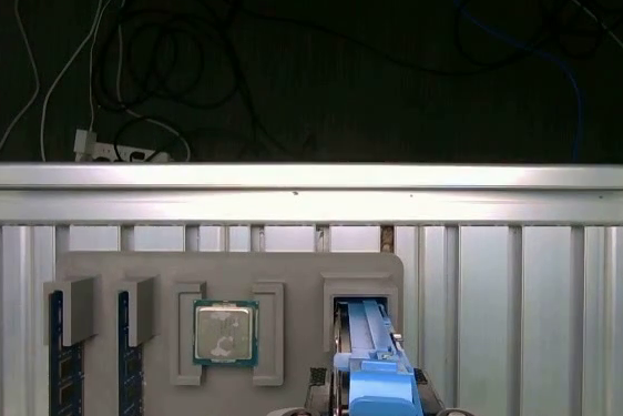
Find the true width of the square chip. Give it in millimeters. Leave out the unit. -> 35
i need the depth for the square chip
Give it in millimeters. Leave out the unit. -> 247
